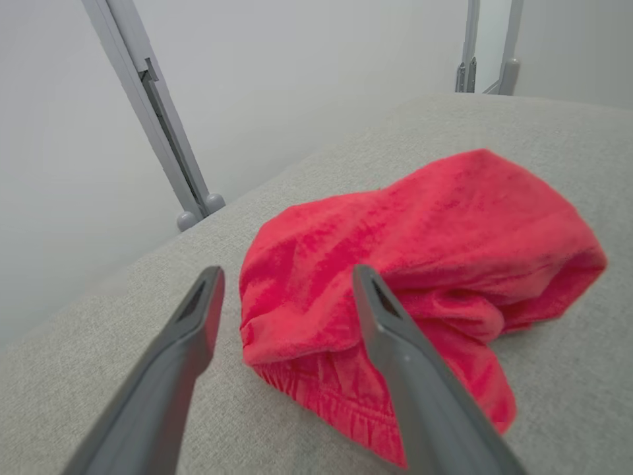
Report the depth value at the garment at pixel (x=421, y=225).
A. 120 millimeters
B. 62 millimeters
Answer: A
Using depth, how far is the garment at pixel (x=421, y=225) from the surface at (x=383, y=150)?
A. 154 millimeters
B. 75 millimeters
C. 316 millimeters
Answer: C
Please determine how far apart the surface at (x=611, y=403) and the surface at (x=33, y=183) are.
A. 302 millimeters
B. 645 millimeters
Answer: B
